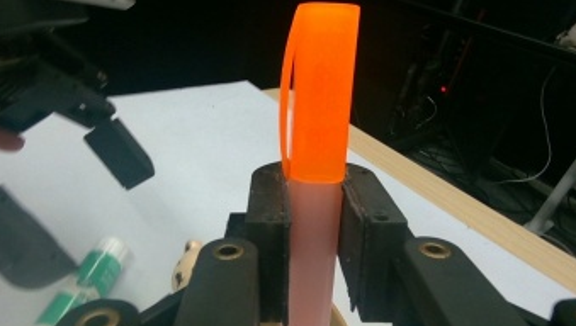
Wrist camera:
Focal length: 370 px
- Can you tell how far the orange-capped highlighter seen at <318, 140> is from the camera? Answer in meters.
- 0.080 meters
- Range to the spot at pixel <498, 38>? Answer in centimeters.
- 95.0 centimeters
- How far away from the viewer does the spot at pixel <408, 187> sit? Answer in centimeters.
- 45.8 centimeters
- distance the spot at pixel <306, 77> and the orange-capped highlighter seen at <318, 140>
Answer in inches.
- 0.5 inches
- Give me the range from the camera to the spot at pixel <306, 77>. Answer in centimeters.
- 7.6 centimeters
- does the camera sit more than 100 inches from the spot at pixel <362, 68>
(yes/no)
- no
